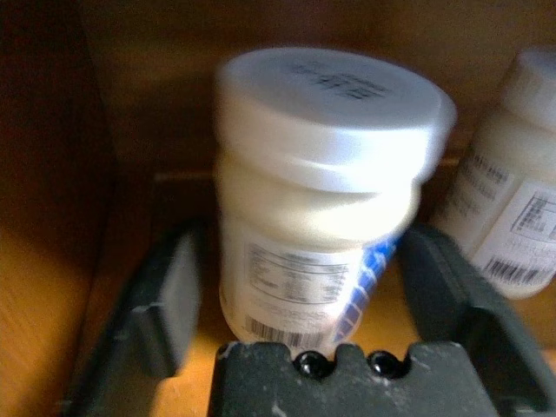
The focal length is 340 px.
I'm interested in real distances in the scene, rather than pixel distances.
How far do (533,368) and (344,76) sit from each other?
0.08 meters

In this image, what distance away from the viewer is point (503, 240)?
13.3 centimetres

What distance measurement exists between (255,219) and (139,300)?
32 mm

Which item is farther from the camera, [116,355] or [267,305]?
[267,305]

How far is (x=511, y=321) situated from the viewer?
66 millimetres

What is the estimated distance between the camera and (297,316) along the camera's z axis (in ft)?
0.34

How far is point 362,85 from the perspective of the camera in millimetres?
86

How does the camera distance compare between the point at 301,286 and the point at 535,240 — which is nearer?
the point at 301,286

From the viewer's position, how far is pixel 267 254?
91 millimetres

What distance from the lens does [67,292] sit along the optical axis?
125mm

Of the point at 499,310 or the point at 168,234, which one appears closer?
the point at 499,310

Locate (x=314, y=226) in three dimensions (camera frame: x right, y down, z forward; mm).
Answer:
(8, 4, 80)

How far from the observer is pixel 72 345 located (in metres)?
0.13

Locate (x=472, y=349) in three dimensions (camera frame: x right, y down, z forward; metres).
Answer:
(0.041, 0.029, 0.072)

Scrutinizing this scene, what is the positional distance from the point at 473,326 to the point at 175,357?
0.210 ft

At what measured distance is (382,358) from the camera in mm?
63

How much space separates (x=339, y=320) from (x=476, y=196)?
0.08m
